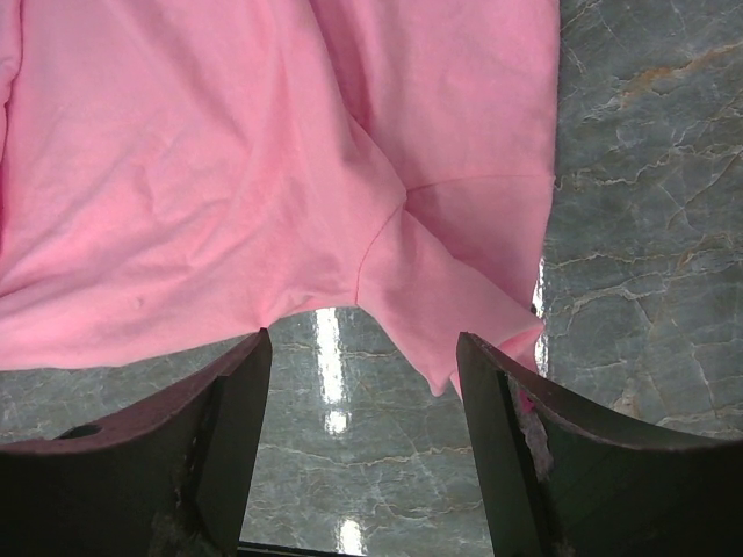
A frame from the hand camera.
<question>I want to know the distance between the gripper fingertips and the pink cloth at pixel (225, 167).</question>
<answer>17.2 centimetres</answer>
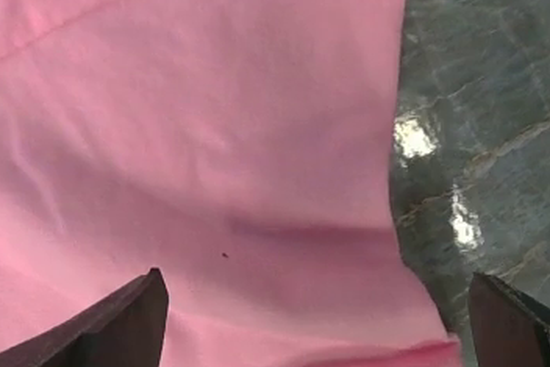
<question>I want to know the distance between the gripper fingertips and the bright pink cotton t-shirt at pixel (114, 42).</question>
<answer>9.8 centimetres</answer>
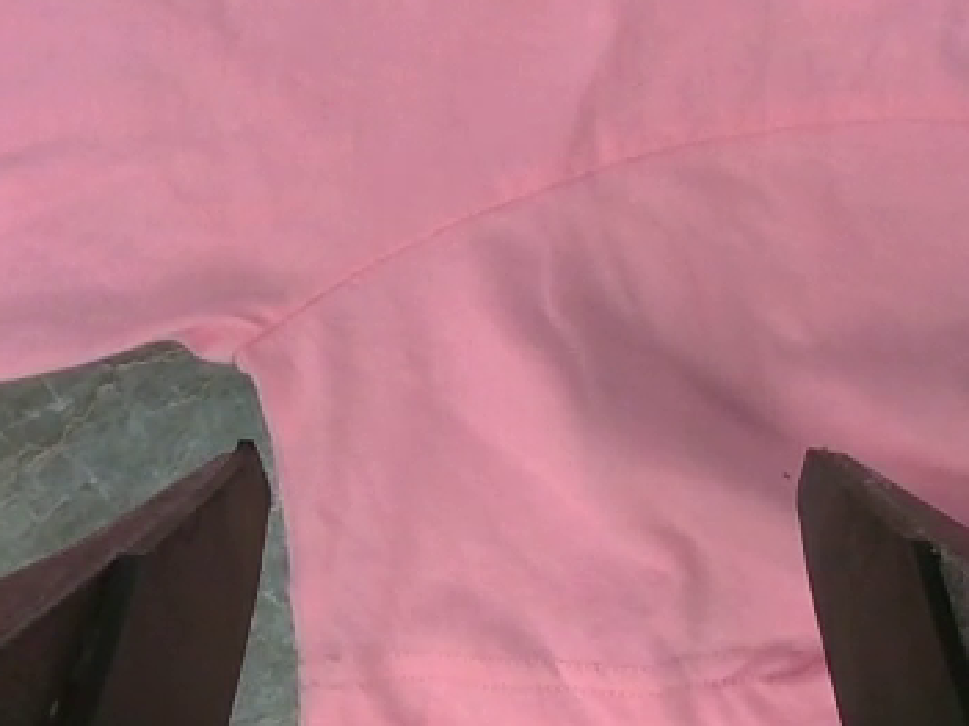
<question>I want to know the distance between the gripper fingertips and the bright pink cotton t-shirt at pixel (553, 64).</question>
<answer>14.8 centimetres</answer>
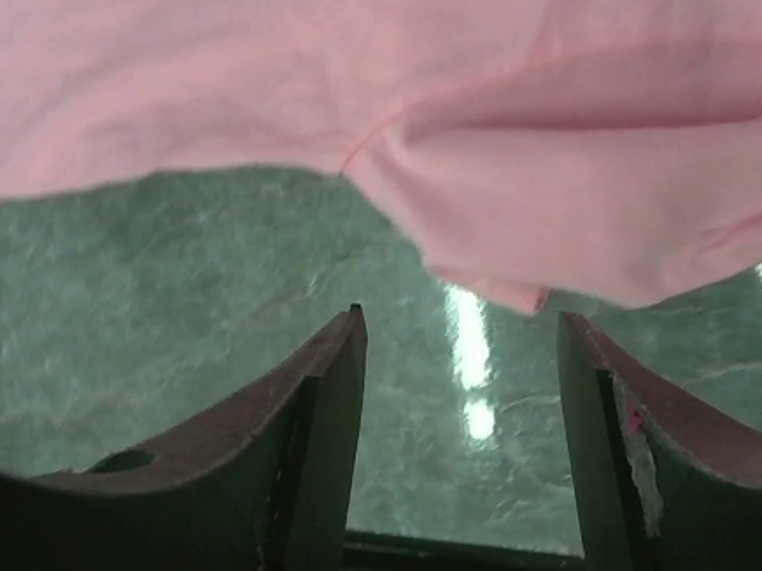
<question>I want to know the distance between the gripper fingertips and the pink cloth at pixel (584, 35).</question>
<answer>14.5 centimetres</answer>
